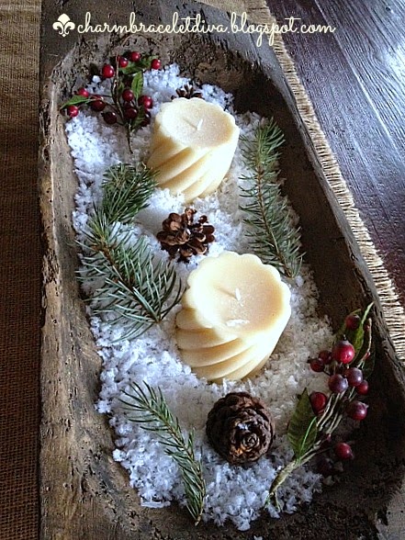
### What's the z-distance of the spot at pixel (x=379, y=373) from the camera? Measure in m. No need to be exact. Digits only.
0.68

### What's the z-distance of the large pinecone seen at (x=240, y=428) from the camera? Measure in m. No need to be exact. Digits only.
0.64

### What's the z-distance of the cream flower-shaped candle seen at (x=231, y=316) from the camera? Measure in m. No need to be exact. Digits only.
0.70

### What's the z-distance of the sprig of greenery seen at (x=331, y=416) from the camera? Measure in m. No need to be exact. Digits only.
0.67

